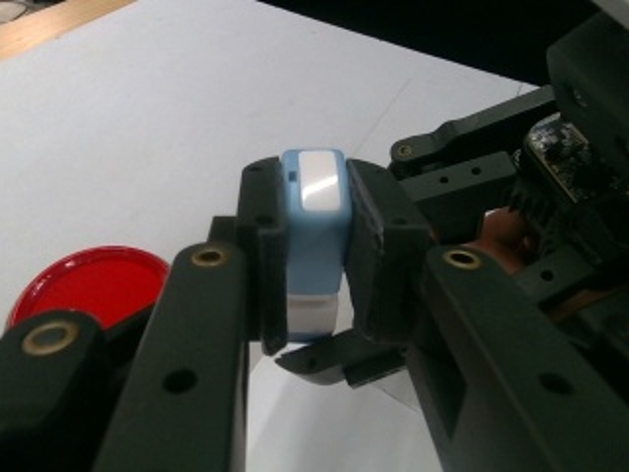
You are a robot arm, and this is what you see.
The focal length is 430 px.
Question: What's the depth of the spot at pixel (282, 44) in this frame?
(A) 413 mm (B) 236 mm
Answer: A

Question: How far from the camera would you say the spot at pixel (301, 240) is?
(A) 100 mm (B) 29 mm (C) 54 mm
Answer: A

Question: How far does the camera sit from the spot at pixel (594, 408)?
(A) 15 mm (B) 94 mm (C) 27 mm (D) 51 mm
Answer: D

